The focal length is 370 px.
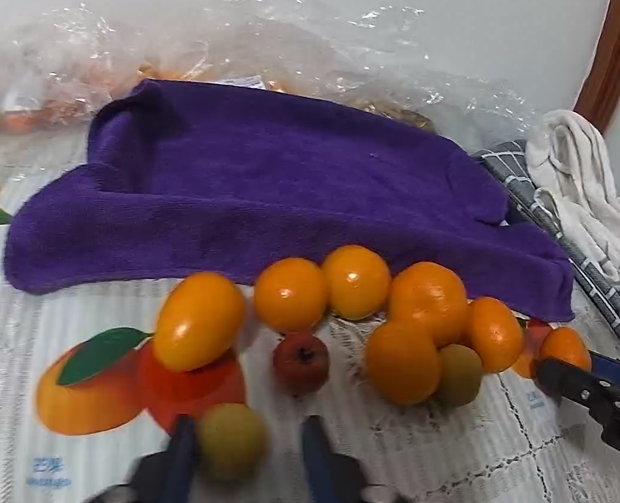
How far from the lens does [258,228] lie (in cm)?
16.3

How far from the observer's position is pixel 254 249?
166 millimetres

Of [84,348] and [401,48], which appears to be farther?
[401,48]

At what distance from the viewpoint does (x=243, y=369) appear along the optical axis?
0.14 metres

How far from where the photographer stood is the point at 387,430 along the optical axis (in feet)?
0.45

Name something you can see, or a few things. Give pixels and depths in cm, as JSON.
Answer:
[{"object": "greenish fruit", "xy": [231, 442], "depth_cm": 9.8}]

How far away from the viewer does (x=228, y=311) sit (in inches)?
5.10

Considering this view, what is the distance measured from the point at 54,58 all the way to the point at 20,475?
326 millimetres

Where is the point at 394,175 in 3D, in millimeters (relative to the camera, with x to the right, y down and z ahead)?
(78, -71, 327)

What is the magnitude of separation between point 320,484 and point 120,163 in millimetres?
181

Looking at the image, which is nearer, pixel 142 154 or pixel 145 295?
pixel 145 295

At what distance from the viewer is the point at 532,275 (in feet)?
0.75

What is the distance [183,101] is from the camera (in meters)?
0.29

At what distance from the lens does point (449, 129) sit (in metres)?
0.44

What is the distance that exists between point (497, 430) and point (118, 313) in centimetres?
19.0

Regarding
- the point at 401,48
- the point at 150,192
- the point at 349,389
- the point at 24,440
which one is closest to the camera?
the point at 24,440

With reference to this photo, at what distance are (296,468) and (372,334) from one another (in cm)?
6.4

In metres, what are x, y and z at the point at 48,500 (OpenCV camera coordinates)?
(-0.082, 0.076, 0.074)
